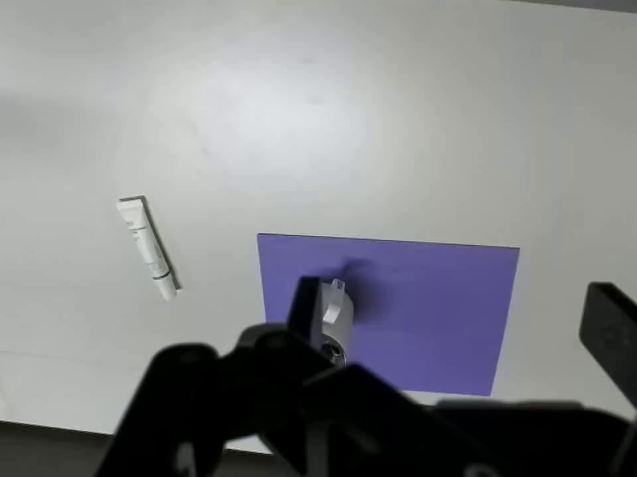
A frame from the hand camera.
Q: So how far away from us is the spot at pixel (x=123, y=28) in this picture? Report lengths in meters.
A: 0.510 meters.
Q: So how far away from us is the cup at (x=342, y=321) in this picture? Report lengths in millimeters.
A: 588 millimeters.
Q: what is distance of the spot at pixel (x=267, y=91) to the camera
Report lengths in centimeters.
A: 51.9 centimeters.
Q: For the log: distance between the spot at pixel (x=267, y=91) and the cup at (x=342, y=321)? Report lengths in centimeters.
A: 27.7 centimeters.
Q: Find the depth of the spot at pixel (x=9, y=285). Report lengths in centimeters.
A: 72.5 centimeters.
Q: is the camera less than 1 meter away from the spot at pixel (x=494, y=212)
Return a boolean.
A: True
